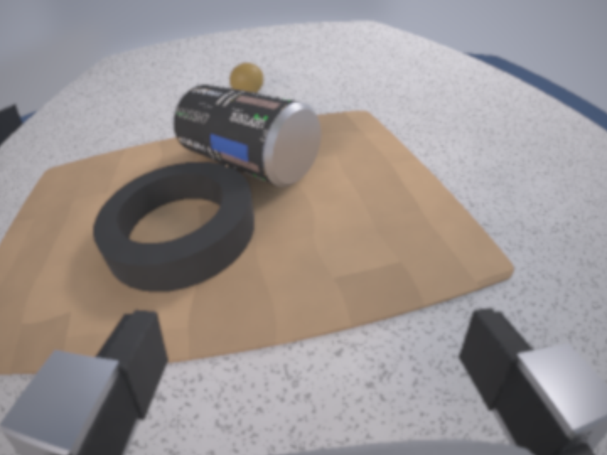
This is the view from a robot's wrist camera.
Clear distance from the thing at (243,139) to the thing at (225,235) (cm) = 0.7
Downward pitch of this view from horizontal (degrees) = 41
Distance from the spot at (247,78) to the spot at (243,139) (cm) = 22.5
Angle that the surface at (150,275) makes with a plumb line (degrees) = 0
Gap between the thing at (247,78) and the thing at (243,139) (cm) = 11.4
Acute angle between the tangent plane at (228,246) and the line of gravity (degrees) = 1
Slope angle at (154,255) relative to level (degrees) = 1
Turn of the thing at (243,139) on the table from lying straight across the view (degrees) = 37
